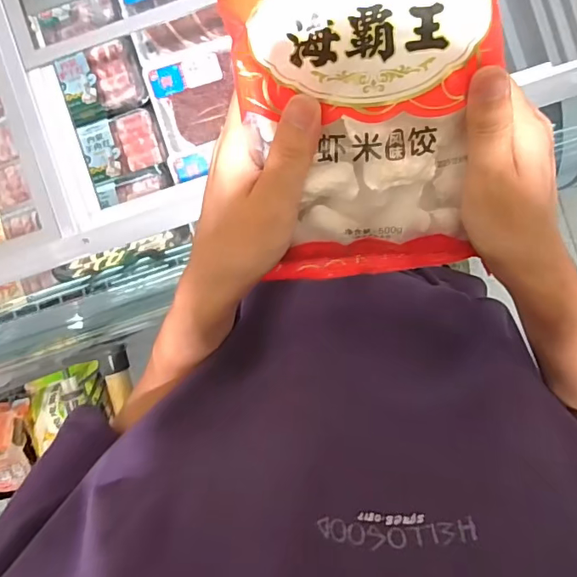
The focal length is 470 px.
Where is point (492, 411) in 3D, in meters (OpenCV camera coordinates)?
(0.118, 0.068, 0.283)

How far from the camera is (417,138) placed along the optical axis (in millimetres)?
249

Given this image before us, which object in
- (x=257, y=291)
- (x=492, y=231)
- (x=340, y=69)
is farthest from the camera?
(x=257, y=291)

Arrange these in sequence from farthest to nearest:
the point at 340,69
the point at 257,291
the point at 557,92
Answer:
the point at 557,92 > the point at 257,291 > the point at 340,69

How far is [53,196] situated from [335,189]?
488 millimetres

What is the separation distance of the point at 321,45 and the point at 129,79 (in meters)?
0.748

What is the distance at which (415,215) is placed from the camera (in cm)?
29.0

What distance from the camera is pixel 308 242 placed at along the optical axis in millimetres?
304

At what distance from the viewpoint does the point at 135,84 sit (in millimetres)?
855

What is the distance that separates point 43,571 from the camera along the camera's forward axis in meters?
0.235

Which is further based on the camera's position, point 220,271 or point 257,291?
point 257,291

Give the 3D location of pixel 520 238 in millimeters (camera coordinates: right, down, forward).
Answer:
(130, -30, 264)

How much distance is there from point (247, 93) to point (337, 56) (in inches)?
2.08

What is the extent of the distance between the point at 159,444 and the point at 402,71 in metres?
0.252

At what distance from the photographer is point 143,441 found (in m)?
0.296

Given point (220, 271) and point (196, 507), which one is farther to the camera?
point (220, 271)

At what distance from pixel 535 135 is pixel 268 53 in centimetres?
14.9

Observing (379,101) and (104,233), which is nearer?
(379,101)

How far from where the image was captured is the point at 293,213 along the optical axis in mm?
271

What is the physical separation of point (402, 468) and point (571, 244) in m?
1.410

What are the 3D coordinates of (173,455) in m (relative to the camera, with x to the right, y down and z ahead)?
(-0.067, 0.094, 0.291)

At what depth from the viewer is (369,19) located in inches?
8.63

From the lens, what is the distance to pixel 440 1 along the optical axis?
0.216 metres
